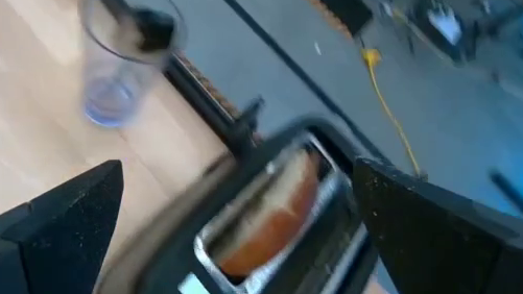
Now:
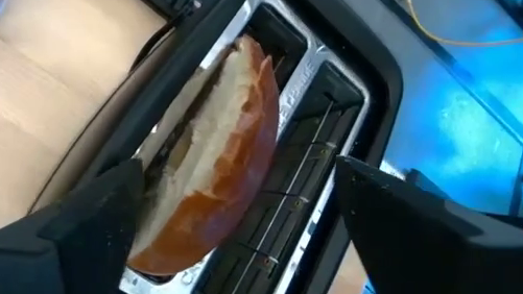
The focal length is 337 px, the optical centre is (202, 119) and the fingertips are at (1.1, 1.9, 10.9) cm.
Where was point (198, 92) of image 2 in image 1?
[264, 183]
